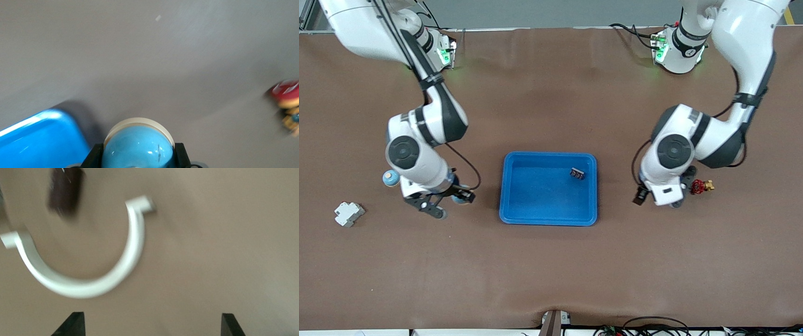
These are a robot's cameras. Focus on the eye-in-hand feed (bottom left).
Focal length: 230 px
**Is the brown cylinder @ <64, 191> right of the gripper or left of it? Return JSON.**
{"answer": "left"}

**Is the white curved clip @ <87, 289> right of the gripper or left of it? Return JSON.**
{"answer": "left"}

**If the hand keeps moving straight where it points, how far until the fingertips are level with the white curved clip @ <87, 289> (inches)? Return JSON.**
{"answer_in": 4.6}

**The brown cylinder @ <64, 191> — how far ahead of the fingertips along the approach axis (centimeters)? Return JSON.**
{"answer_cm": 12.2}

